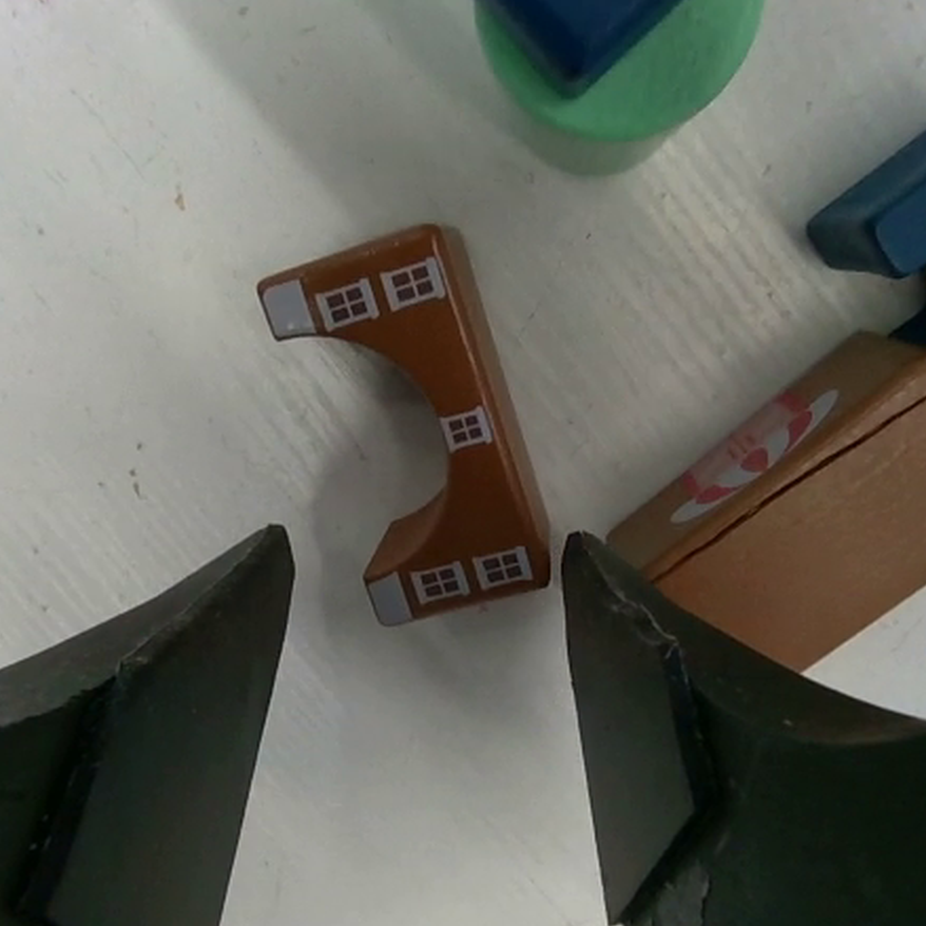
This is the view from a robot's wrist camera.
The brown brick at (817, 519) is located 6.6 cm from the end effector's fingertips.
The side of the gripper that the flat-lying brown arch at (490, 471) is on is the right.
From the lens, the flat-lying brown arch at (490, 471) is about 12.7 cm away.
